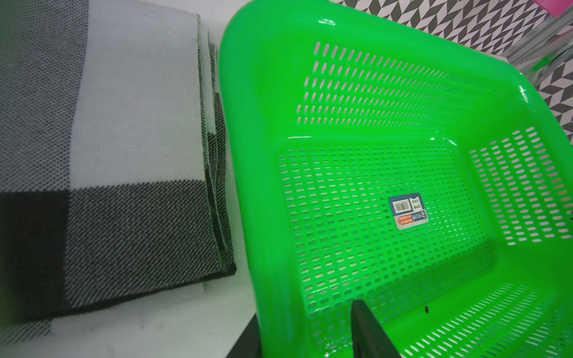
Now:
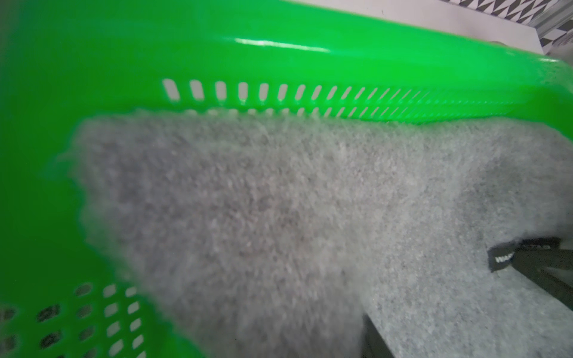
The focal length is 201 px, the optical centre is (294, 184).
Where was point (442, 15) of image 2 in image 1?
hidden
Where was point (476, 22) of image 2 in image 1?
hidden
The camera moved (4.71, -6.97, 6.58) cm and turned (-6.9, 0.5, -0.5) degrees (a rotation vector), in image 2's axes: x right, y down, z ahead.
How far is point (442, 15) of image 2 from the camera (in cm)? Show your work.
Match in image 1: hidden, so can't triangulate
Depth by eye ≈ 32.1 cm
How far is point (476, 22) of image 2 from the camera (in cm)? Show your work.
Match in image 1: hidden, so can't triangulate
Depth by eye ≈ 35.9 cm
